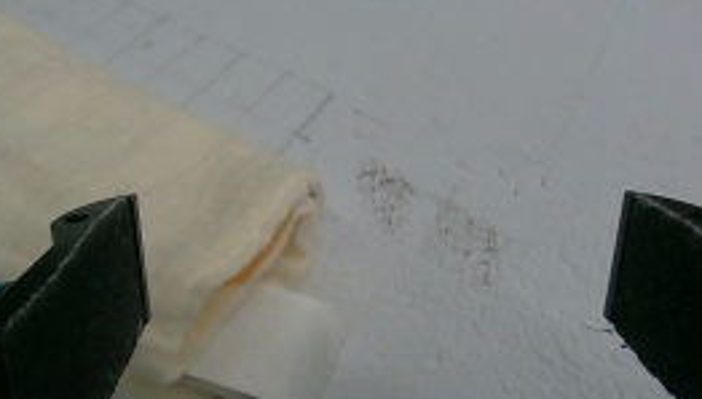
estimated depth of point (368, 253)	16.6 cm
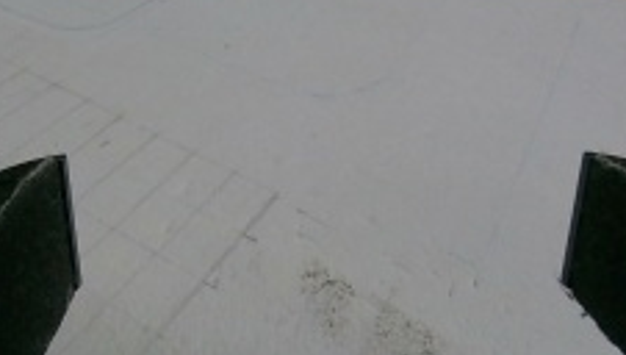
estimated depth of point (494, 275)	21.3 cm
